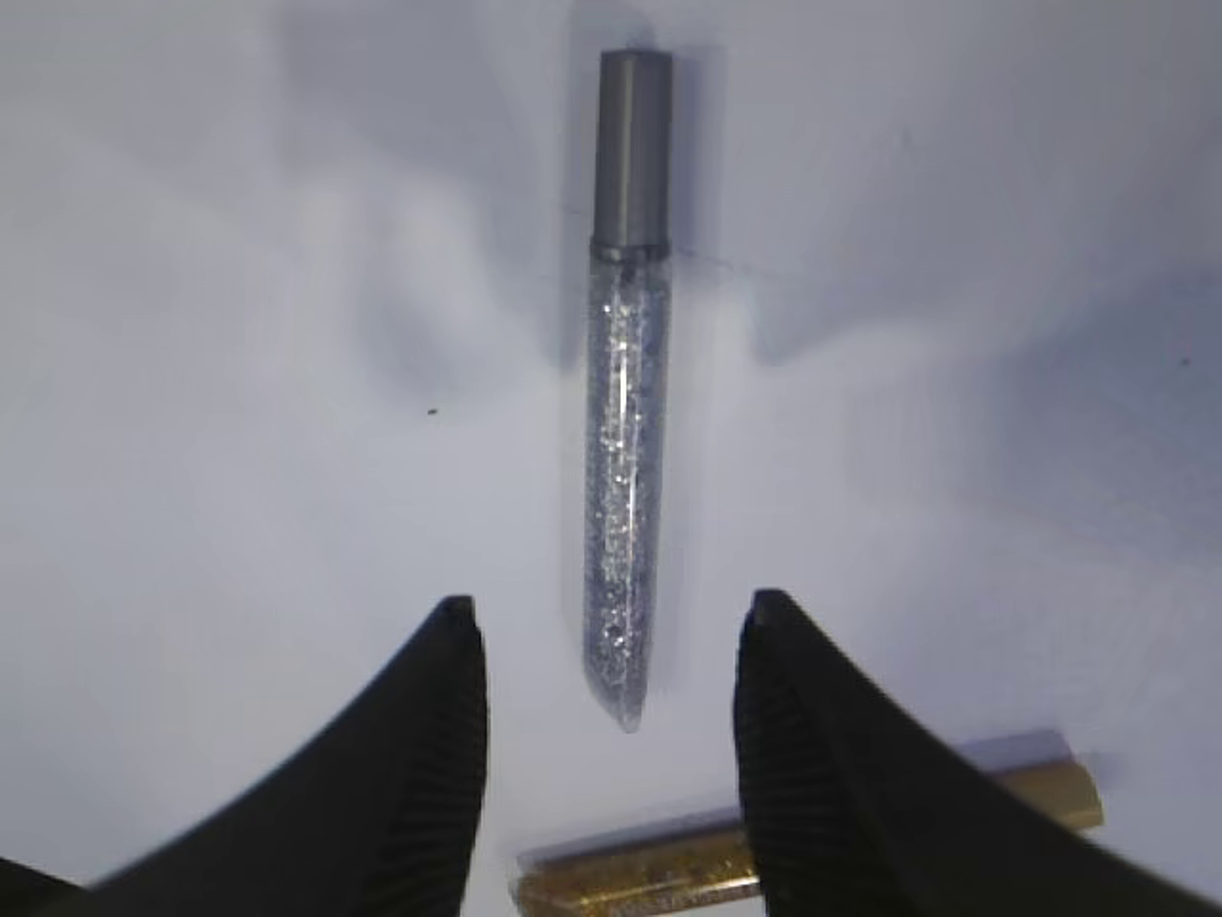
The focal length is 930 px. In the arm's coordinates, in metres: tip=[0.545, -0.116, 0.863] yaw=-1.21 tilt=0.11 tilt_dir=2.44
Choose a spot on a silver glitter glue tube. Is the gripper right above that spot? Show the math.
Silver glitter glue tube: at (623, 442)
Going straight down, the gripper lands at: (628, 423)
Error right in the image ≈ -0.001 m
Error up in the image ≈ -0.004 m
Image right, in the arm's axes = (cos(yaw), sin(yaw)) = (cos(-1.21), sin(-1.21)) = (0.353, -0.936)
Image up, in the arm's axes = (-sin(yaw), cos(yaw)) = (0.936, 0.353)
Move = error right × image right + error up × image up = -0.001 × (0.353, -0.936) + (-0.004) × (0.936, 0.353) = (-0.004, 0.000) m
Goal = tip + move = (0.545, -0.116) + (-0.004, 0.000) = (0.541, -0.116) m
Distance to move = √((-0.004)² + 0.000²) = 0.004 m
Lined up (within 0.02 m)? 0.004 < 0.02, so yes
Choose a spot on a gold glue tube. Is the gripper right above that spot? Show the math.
Gold glue tube: at (684, 872)
Going straight down, the gripper lands at: (628, 423)
Error right in the image ≈ 0.015 m
Error up in the image ≈ -0.108 m
Image right, in the arm's axes = (cos(yaw), sin(yaw)) = (cos(-1.21), sin(-1.21)) = (0.353, -0.936)
Image up, in the arm's axes = (-sin(yaw), cos(yaw)) = (0.936, 0.353)
Move = error right × image right + error up × image up = 0.015 × (0.353, -0.936) + (-0.108) × (0.936, 0.353) = (-0.096, -0.052) m
Goal = tip + move = (0.545, -0.116) + (-0.096, -0.052) = (0.449, -0.168) m
Distance to move = √((-0.096)² + (-0.052)²) = 0.109 m
Lined up (within 0.02 m)? 0.109 ≥ 0.02, so no
